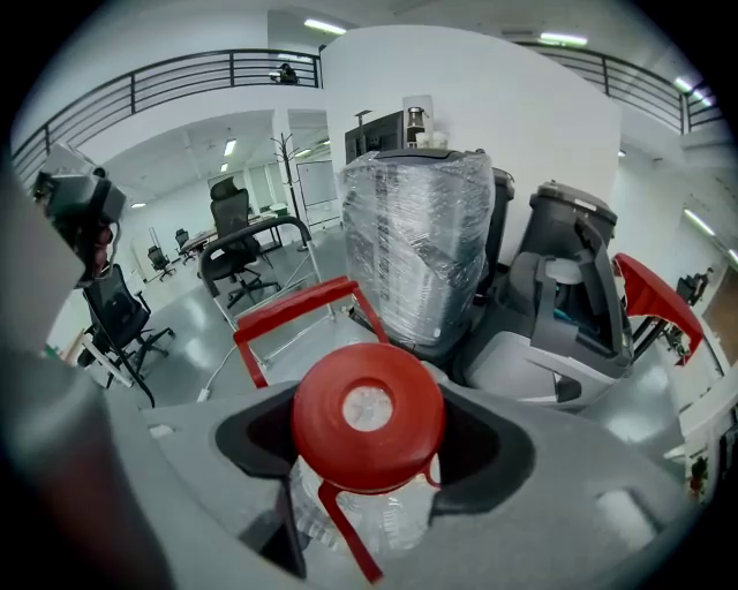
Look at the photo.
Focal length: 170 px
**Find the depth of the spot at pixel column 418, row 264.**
65.1cm, roughly.

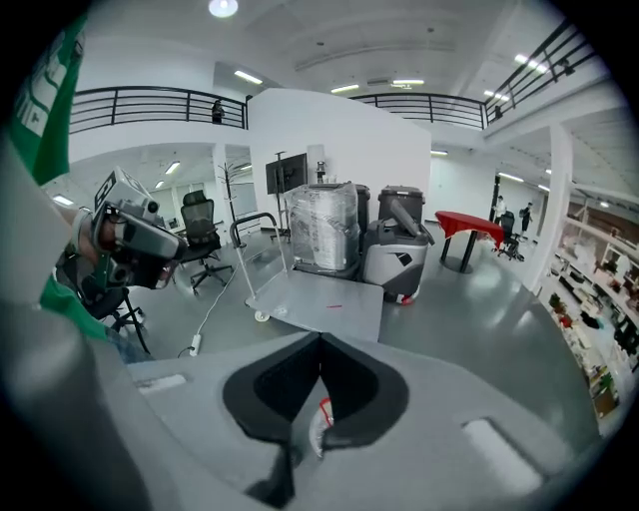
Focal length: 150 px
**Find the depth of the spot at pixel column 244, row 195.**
390.3cm, roughly.

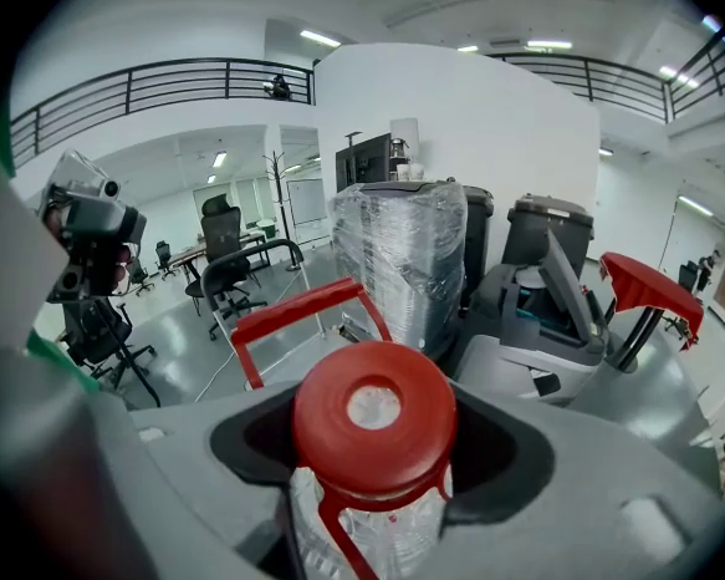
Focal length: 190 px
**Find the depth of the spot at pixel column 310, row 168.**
622.0cm, roughly.

